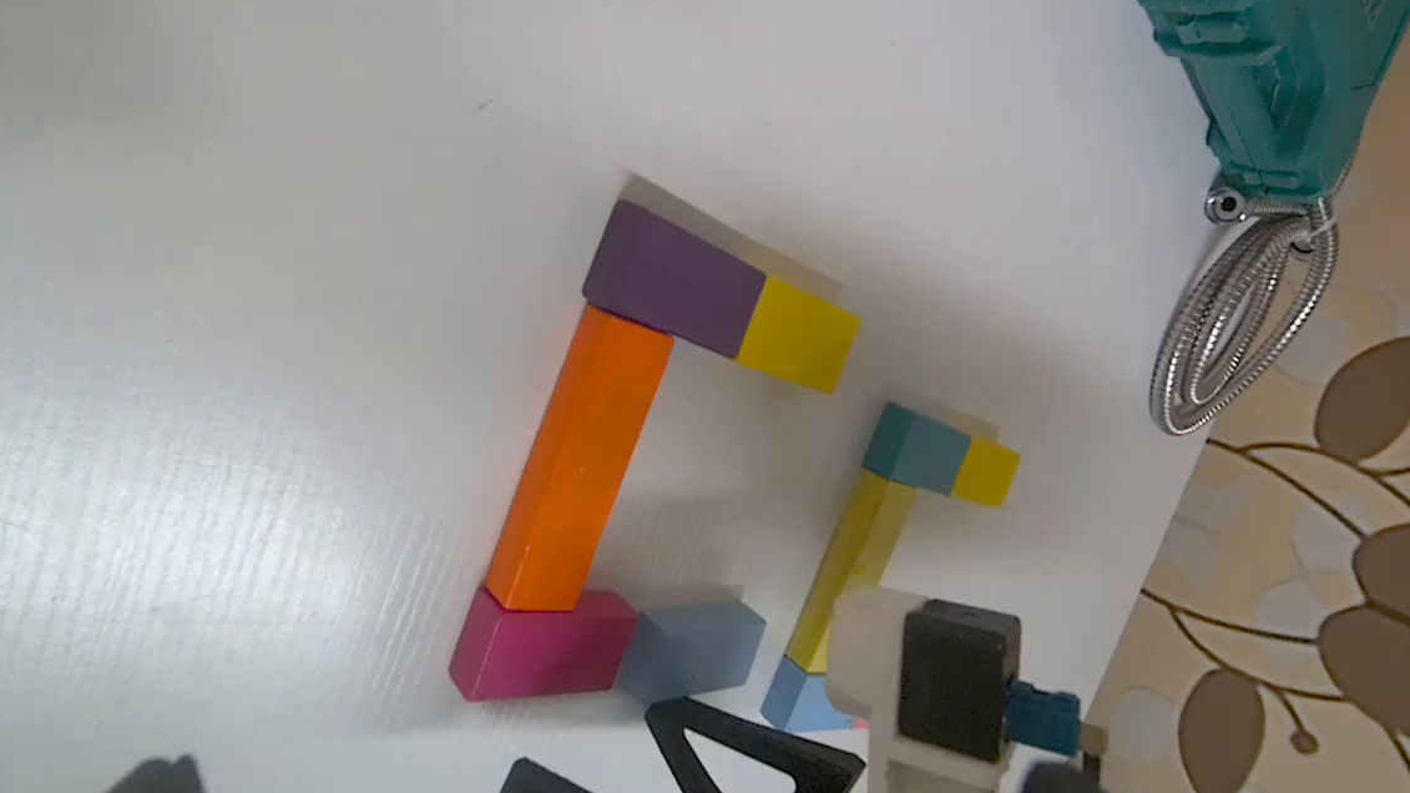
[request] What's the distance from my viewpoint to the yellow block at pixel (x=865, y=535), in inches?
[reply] 14.5
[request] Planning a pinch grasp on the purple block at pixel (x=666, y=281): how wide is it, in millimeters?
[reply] 29
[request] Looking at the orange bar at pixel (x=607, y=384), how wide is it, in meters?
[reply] 0.031
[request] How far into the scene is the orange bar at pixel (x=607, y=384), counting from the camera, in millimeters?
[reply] 250
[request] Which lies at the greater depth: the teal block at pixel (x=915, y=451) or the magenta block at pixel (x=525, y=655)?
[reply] teal block
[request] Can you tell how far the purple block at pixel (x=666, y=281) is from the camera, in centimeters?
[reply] 25.0
